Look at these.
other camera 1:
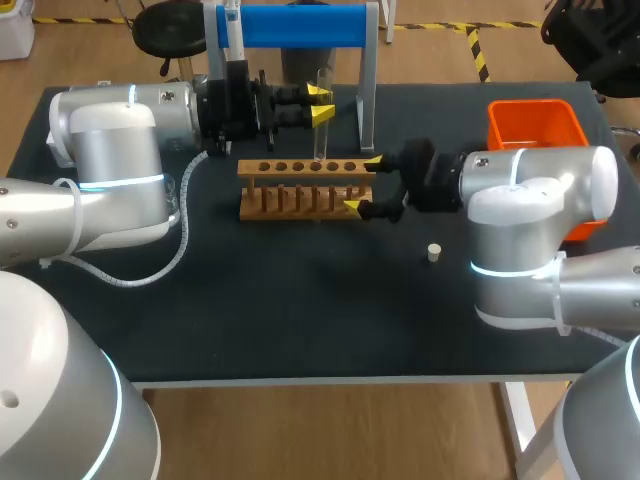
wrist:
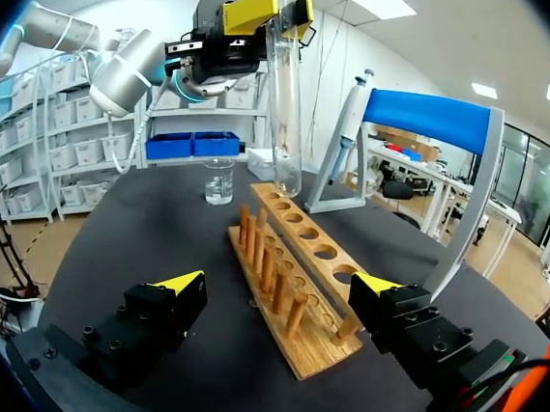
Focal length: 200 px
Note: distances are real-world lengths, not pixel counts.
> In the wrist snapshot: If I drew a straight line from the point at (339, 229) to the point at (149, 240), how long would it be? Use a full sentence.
The point at (339, 229) and the point at (149, 240) are 1.1 feet apart.
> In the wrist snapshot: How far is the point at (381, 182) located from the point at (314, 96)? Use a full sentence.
Measured in 3D, the distance from the point at (381, 182) to the point at (314, 96) is 5.6 feet.
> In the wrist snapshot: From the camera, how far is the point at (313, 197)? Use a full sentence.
Looking through the camera, the point at (313, 197) is about 1.3 feet away.
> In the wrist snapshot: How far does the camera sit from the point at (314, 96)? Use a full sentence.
The point at (314, 96) appears at a camera distance of 7.7 feet.
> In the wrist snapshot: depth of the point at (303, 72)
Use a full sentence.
The distance from the camera to the point at (303, 72) is 7.1 feet.
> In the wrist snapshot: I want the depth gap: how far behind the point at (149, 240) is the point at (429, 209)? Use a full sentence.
Seen from the camera, the point at (429, 209) lies further off than the point at (149, 240) by about 3.7 feet.
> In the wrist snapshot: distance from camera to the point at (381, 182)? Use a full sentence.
Seen from the camera, the point at (381, 182) lies at a depth of 9.8 feet.
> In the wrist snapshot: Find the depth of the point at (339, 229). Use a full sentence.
From the lens, the point at (339, 229) is about 1.2 feet away.
